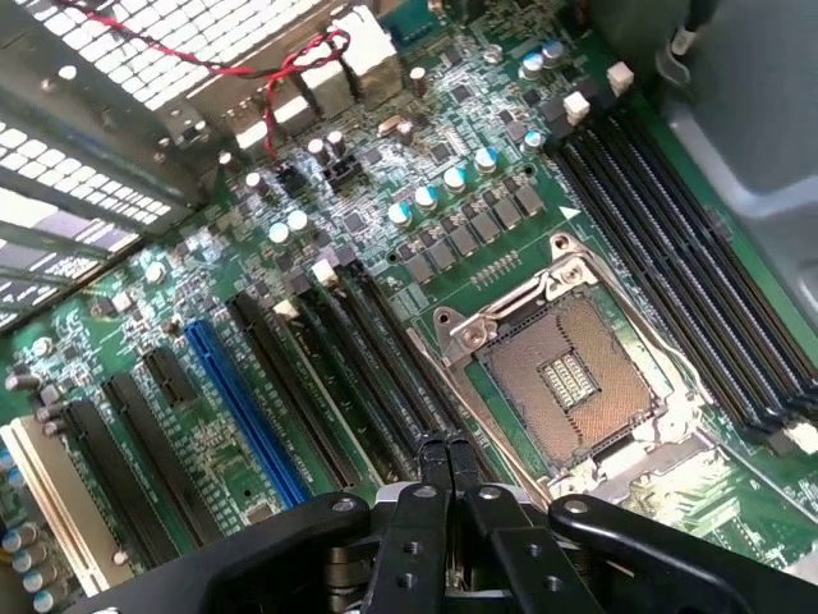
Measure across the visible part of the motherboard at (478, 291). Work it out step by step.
Physical size: about 30.3 cm
Edges: (42, 315), (770, 275)
Size in the image = sqrt((770 - 42)^2 + (315 - 275)^2) = 729 px
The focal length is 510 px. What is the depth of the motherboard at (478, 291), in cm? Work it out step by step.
Depth = focal length * physical size / size in the image = 510 * 30.3 / 729 = 21.2 cm
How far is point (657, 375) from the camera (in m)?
0.20
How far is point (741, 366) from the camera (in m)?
0.19
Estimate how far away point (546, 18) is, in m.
0.21
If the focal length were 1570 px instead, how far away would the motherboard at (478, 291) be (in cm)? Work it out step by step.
Depth = focal length * physical size / size in the image = 1570 * 30.3 / 729 = 65.3 cm
